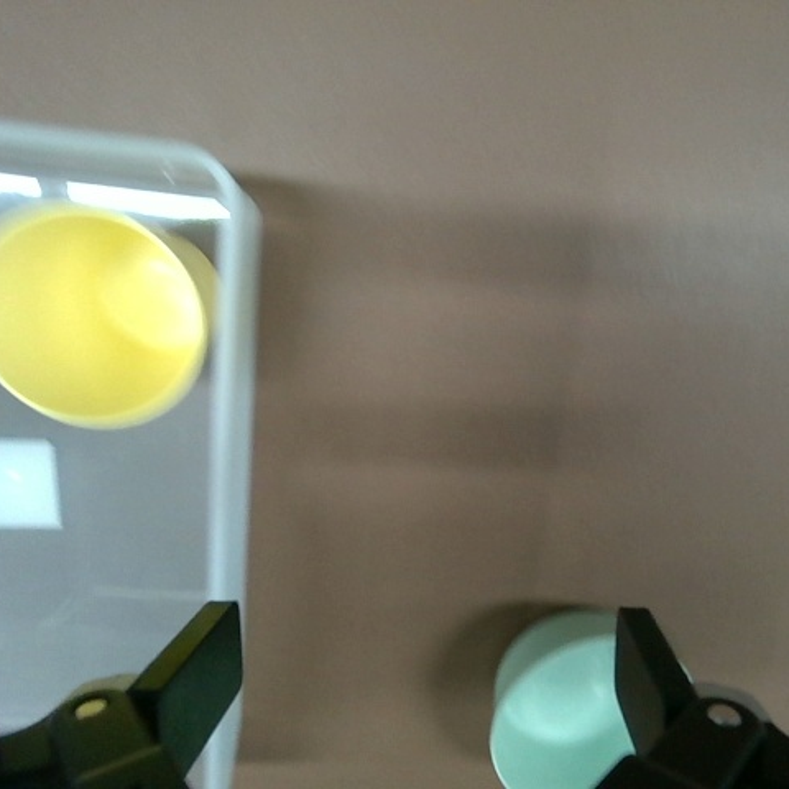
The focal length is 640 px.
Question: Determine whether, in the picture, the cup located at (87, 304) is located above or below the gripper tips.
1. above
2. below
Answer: 1

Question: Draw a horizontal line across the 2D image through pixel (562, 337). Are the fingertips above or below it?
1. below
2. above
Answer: 1

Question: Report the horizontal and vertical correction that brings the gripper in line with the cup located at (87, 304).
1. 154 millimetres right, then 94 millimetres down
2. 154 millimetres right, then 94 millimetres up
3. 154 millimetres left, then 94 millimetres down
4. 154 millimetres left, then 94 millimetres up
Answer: 4

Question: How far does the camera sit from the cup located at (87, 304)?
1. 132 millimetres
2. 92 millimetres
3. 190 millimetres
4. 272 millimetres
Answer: 4

